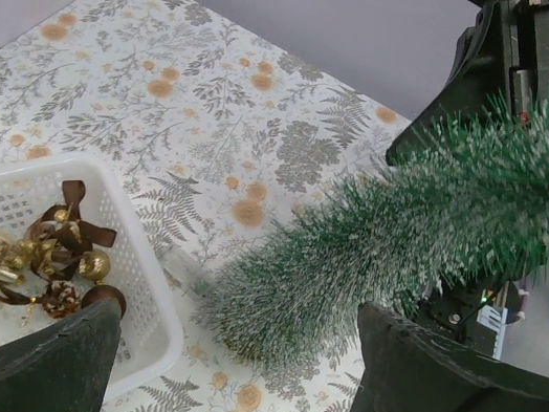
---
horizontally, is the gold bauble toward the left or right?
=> left
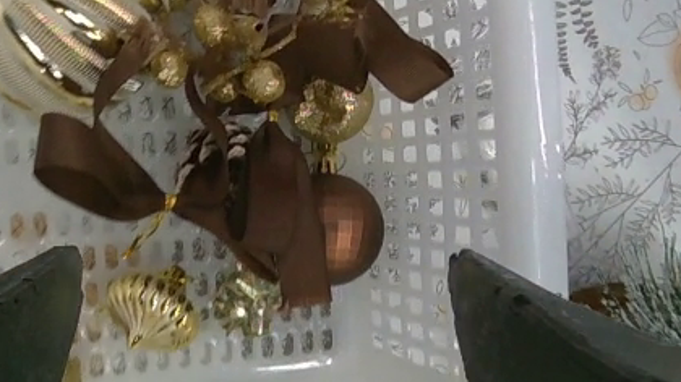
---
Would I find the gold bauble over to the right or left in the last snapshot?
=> left
